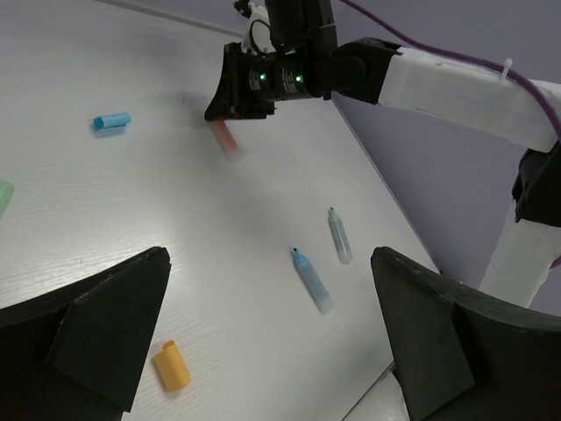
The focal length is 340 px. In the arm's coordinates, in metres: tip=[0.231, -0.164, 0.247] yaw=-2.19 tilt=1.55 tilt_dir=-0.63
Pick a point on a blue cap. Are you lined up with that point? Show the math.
Blue cap: pixel (114, 120)
Going straight down, the gripper lands at: (118, 369)
Gap right in the image ≈ -0.088 m
Gap up in the image ≈ 0.268 m
Image right, in the arm's axes = (cos(yaw), sin(yaw)) = (cos(-2.19), sin(-2.19)) = (-0.580, -0.814)
Image up, in the arm's axes = (-sin(yaw), cos(yaw)) = (0.814, -0.580)
Move = gap right × image right + gap up × image up = -0.088 × (-0.580, -0.814) + 0.268 × (0.814, -0.580) = (0.269, -0.084) m
Goal = tip + move = (0.231, -0.164) + (0.269, -0.084) = (0.500, -0.248) m
Distance to move = √(0.269² + (-0.084)²) = 0.282 m
Lined up (within 0.02 m)? 0.282 ≥ 0.02, so no
